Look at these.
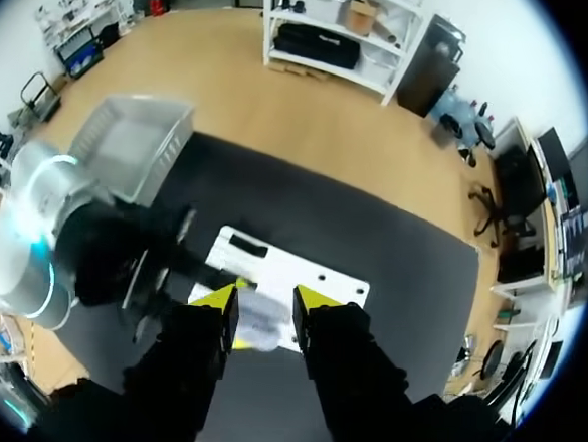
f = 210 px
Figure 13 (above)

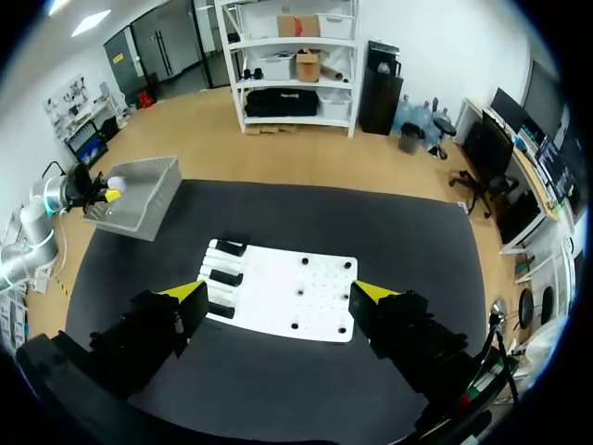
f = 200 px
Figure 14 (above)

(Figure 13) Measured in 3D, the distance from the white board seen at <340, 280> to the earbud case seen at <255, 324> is 262 mm.
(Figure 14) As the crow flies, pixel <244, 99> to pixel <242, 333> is 2196 mm.
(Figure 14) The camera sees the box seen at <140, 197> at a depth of 503 mm.
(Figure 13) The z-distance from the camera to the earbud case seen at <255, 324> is 139 mm.
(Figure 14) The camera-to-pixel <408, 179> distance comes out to 1477 mm.
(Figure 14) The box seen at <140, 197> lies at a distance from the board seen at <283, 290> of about 528 mm.
